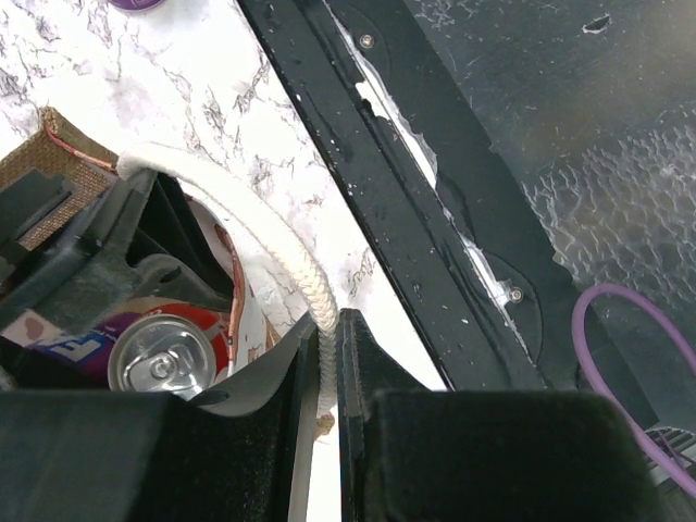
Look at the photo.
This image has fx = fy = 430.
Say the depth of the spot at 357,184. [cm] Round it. 34 centimeters
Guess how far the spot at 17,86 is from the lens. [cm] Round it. 35 centimeters
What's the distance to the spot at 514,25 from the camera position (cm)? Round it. 36 centimeters
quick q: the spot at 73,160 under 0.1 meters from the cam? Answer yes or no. no
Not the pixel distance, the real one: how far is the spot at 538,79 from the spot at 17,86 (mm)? 436 millimeters
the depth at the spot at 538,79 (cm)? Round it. 35 centimeters
